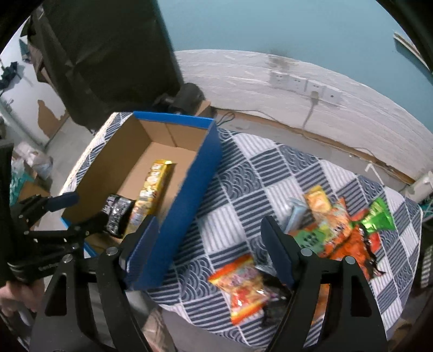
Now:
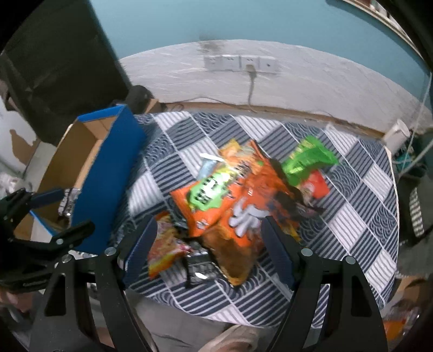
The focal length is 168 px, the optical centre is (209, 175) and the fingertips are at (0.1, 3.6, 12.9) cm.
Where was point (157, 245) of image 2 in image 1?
[245, 292]
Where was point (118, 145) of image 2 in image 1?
[201, 168]
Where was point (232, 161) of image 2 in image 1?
[332, 221]
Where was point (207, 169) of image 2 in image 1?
[297, 217]
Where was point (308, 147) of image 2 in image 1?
[379, 211]
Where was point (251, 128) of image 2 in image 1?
[331, 176]
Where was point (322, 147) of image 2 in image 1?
[386, 210]
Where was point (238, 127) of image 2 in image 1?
[321, 173]
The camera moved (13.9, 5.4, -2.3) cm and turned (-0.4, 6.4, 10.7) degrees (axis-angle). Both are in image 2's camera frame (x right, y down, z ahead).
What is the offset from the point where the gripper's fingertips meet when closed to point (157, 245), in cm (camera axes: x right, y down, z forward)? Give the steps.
Same point in image 1: (245, 292)
Lens distortion: too large to triangulate
Depth by eye ≈ 22.5 cm
Right of the camera ≈ -7.7 cm
Down from the camera ≈ 10.5 cm
Offset = (right, down, depth) - fingertips = (-7.7, 10.5, 22.5) - (0.1, 3.6, 12.9) = (-7.8, 6.9, 9.6) cm
If I closed now, would that point be between the fingertips? no
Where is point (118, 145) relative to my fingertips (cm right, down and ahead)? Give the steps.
Same point in image 1: (201, 168)
Lens distortion: too large to triangulate
Depth by eye ≈ 29.9 cm
Right of the camera ≈ -18.4 cm
Down from the camera ≈ -6.0 cm
Offset = (right, down, depth) - fingertips = (-18.4, -6.0, 29.9) - (0.1, 3.6, 12.9) = (-18.5, -9.6, 17.0) cm
If I closed now, would that point be between the fingertips? no
